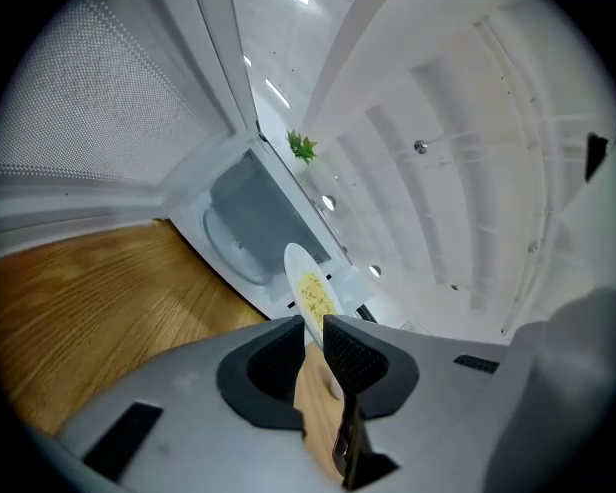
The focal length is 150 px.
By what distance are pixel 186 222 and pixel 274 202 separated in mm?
179

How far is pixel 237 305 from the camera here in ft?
0.978

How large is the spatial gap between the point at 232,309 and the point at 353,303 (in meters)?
0.262

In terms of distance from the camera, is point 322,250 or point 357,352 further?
point 322,250

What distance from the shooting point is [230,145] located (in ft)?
0.642

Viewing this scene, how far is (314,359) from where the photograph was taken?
0.404m

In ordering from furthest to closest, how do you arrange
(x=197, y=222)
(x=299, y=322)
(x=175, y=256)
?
(x=197, y=222) → (x=175, y=256) → (x=299, y=322)

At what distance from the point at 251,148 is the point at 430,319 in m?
5.282

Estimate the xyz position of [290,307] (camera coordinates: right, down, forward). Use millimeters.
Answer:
(-41, 143, 340)

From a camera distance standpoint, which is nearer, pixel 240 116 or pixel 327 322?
pixel 327 322

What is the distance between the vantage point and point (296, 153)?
0.332 meters

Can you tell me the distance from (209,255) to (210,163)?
0.568 feet

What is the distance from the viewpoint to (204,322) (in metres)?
0.194

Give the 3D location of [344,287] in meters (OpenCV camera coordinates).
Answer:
(0.080, 0.090, 0.321)

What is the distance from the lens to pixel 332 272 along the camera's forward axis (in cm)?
33.6

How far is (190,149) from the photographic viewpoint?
0.150 m

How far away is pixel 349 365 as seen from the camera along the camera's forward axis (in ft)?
0.258

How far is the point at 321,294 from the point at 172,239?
11.41 inches

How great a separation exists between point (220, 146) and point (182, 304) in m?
0.241

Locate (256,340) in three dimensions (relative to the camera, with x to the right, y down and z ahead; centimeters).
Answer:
(-2.7, 5.0, 7.1)

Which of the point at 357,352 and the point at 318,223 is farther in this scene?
the point at 318,223

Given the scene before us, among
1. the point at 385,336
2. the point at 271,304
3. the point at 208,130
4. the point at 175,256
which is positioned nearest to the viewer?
the point at 385,336

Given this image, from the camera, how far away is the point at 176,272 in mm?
202
